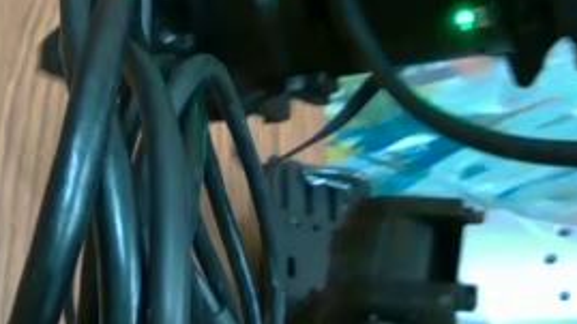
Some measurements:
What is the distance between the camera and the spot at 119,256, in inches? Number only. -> 3.1
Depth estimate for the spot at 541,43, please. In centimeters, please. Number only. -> 22.0
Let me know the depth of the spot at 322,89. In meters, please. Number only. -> 0.253
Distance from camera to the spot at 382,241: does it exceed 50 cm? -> No.
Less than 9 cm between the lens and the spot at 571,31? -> No.
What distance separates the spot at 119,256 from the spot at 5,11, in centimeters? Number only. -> 49.3
